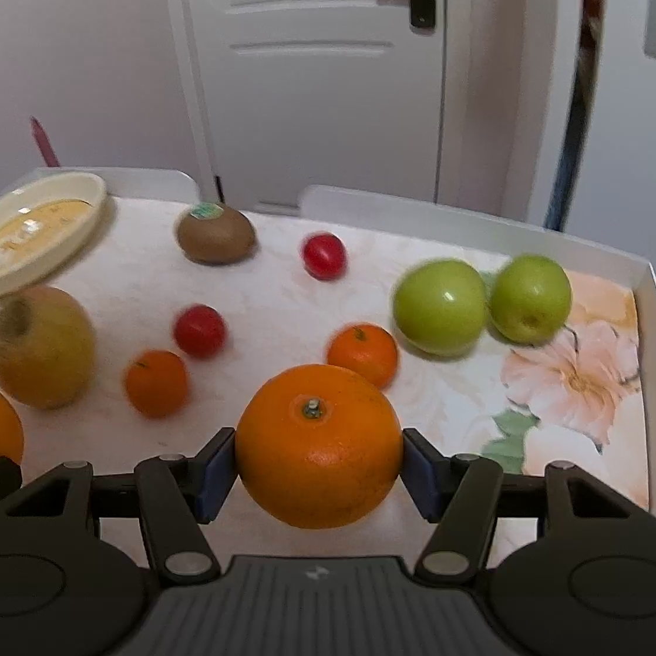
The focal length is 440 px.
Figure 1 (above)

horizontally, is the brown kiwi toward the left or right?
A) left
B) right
A
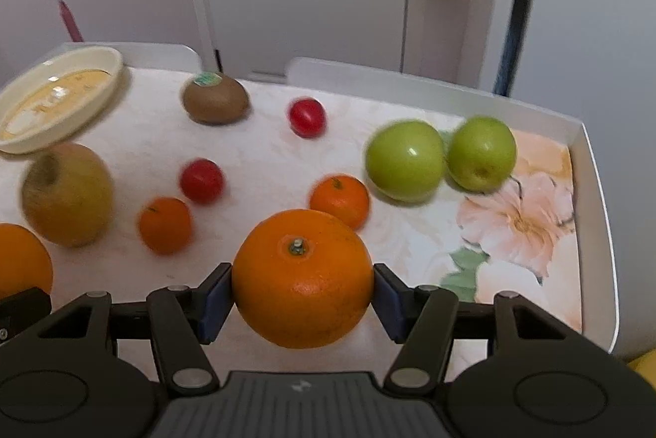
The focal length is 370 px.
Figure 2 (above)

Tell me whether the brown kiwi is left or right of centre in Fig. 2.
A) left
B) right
A
